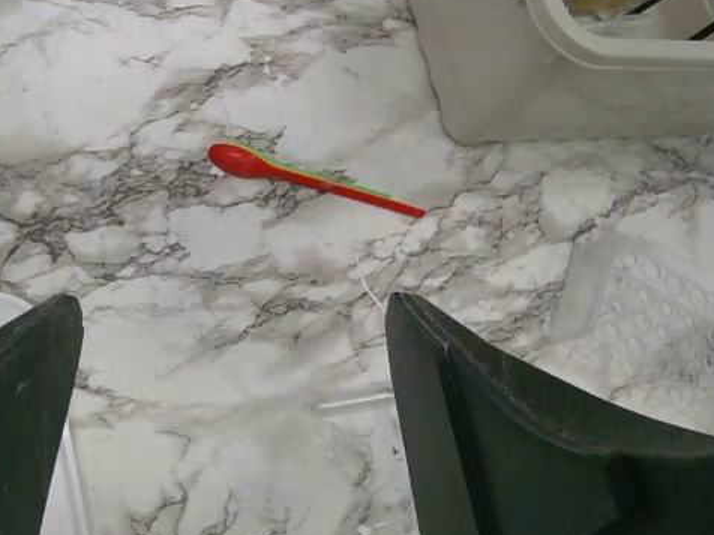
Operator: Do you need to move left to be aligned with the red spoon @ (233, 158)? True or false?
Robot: true
